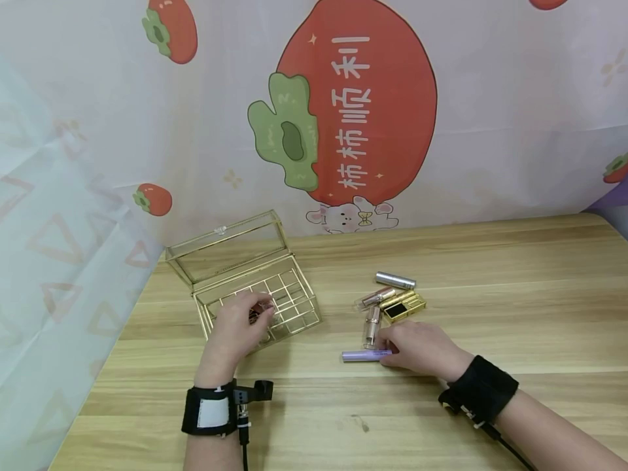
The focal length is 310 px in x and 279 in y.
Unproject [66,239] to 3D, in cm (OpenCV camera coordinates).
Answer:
(-44.4, 0.8, 54.8)

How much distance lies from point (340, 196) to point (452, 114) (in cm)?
26.1

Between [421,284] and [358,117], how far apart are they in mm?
356

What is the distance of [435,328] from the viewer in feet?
1.479

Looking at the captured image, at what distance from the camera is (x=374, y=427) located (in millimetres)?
433

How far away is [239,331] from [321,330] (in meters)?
0.181

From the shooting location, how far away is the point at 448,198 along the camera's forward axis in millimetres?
614

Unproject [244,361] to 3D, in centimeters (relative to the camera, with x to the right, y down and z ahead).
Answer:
(-11.9, 23.9, 52.5)

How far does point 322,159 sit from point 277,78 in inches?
7.19

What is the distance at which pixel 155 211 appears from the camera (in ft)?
2.024

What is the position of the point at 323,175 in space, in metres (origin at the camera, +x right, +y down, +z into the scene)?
(0.019, -0.134, 0.624)

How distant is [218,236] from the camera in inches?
19.04

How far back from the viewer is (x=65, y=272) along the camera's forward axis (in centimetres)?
53.8

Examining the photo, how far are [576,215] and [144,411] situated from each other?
924 millimetres

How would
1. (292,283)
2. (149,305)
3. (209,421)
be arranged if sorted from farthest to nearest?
(149,305), (292,283), (209,421)

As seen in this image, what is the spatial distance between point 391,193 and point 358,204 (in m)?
0.072

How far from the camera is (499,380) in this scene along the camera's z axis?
1.179ft

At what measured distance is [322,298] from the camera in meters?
0.598

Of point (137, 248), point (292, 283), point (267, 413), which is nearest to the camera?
point (267, 413)

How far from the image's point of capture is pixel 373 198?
635mm

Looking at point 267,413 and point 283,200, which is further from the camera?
point 283,200

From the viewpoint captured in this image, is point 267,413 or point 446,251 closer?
point 267,413

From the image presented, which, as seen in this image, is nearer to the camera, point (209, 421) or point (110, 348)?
point (209, 421)
